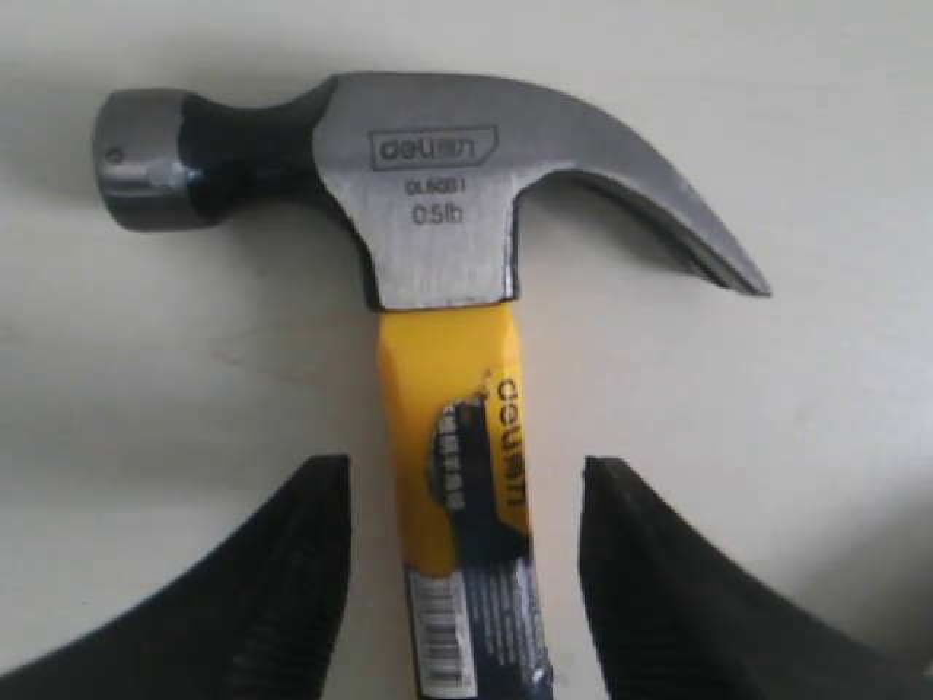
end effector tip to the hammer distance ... 5.8cm.
